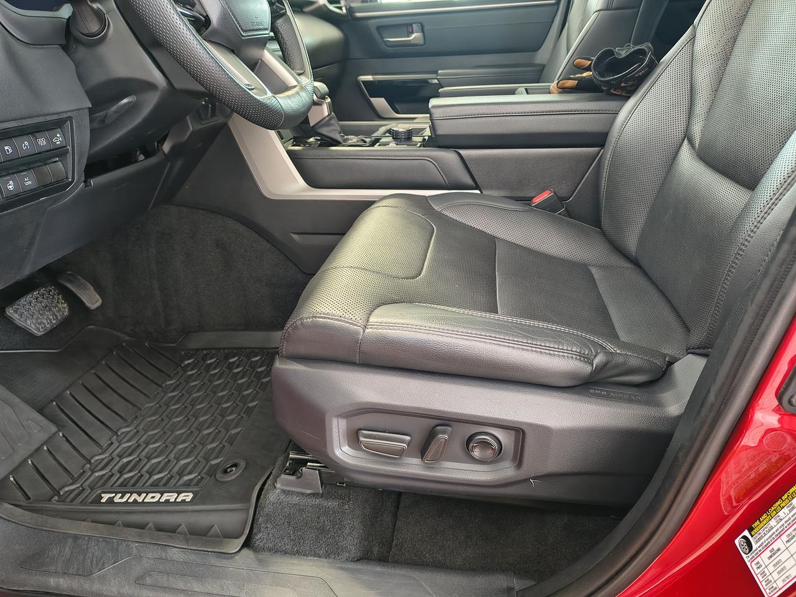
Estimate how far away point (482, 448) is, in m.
0.752
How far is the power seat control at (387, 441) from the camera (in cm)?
78.1
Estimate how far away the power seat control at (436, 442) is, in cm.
76.7
